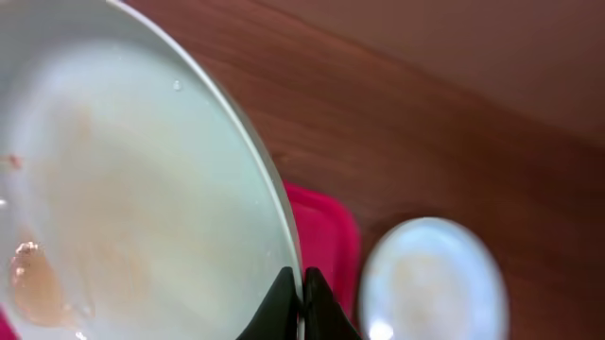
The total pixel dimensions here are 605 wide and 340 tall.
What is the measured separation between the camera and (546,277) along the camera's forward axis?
42.4 cm

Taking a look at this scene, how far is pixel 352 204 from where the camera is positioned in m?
0.347

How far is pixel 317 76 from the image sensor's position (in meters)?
0.374

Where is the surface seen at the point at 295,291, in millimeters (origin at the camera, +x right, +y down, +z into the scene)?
(-1, 32, 80)

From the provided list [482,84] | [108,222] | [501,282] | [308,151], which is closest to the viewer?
[108,222]

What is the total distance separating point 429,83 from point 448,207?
0.178 metres

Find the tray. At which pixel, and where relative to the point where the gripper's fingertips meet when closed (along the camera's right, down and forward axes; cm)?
(326, 243), offset (2.8, 4.3, 22.7)

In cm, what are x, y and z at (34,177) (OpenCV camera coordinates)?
(-10.9, 0.3, 12.5)

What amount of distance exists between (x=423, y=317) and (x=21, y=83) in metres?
0.380

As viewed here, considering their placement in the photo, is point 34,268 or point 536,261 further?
point 536,261

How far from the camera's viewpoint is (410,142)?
1.312 feet

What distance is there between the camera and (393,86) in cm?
41.3

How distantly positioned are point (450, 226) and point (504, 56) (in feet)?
0.731

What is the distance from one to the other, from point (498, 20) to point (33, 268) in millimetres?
442

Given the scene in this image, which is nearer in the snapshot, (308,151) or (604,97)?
(308,151)

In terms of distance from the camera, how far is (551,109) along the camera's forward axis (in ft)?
1.500

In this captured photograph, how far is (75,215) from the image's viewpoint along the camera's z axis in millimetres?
125

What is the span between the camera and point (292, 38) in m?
0.377
